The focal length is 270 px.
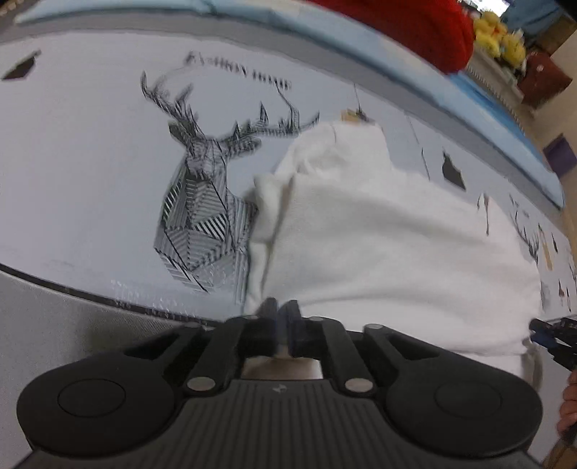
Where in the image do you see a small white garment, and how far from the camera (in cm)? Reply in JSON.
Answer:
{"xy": [390, 245], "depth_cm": 19.5}

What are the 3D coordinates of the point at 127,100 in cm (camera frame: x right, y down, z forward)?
(-14.1, -12.7, 19.0)

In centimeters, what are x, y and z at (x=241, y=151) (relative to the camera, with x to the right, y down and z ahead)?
(-3.3, -7.3, 20.8)

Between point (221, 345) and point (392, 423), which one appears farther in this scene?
point (221, 345)

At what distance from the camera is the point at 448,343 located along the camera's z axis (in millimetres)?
184

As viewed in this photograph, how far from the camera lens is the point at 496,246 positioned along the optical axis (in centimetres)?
24.1

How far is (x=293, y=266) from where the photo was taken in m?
0.17

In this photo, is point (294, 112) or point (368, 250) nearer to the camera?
point (368, 250)

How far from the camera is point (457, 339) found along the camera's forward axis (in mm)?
189

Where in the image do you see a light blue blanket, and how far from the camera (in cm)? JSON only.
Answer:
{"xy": [361, 40], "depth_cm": 37.6}

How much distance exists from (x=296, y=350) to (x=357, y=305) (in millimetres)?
90

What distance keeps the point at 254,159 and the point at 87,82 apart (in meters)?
0.20

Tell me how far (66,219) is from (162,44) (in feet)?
0.79

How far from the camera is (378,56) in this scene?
373mm

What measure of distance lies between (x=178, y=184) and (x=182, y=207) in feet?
0.06

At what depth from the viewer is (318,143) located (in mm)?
208

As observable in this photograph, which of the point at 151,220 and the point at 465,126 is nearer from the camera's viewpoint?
the point at 151,220

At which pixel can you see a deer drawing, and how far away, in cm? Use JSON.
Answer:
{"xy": [202, 202], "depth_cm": 18.1}

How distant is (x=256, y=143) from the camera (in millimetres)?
217

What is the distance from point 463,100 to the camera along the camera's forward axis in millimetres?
466
